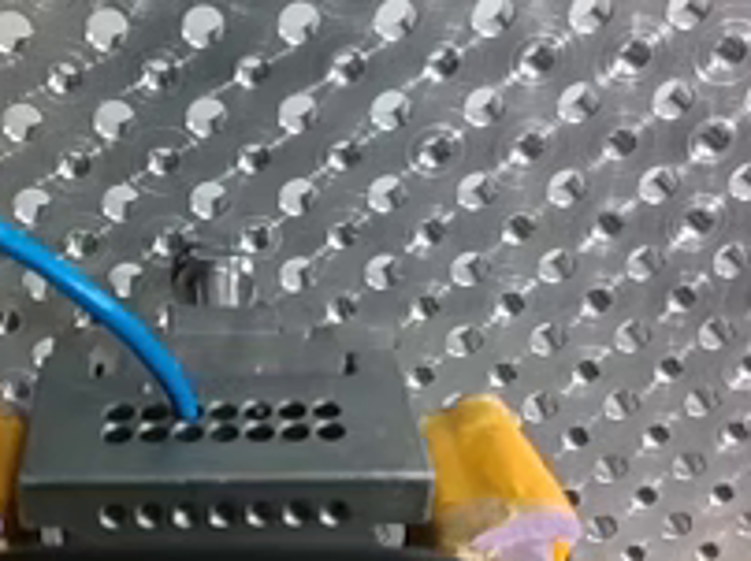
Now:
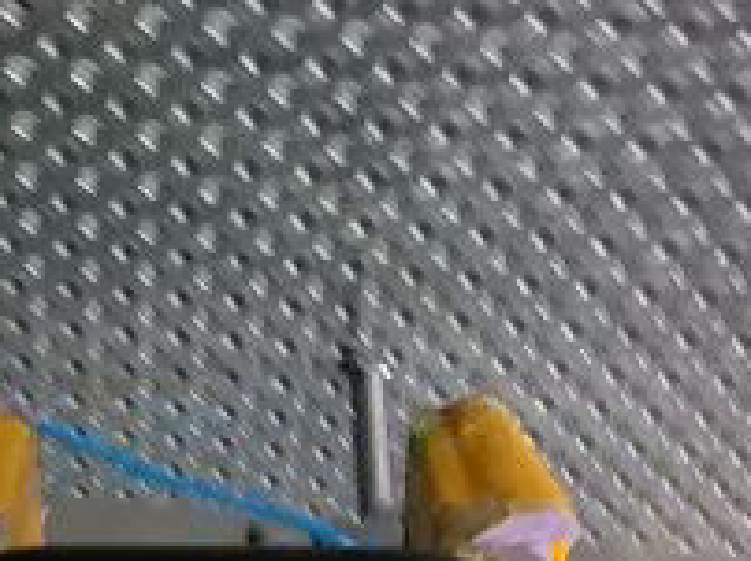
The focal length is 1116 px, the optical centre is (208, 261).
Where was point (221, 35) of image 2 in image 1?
out of view
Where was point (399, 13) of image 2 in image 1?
out of view
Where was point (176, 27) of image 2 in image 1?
out of view
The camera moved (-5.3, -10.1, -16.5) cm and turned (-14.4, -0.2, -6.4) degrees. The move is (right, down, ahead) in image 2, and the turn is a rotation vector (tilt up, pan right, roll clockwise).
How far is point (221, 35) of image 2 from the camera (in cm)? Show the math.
Same point in image 1: out of view, so can't triangulate
Estimated depth: about 32.7 cm
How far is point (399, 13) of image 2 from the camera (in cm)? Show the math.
Same point in image 1: out of view, so can't triangulate
Estimated depth: about 31.9 cm
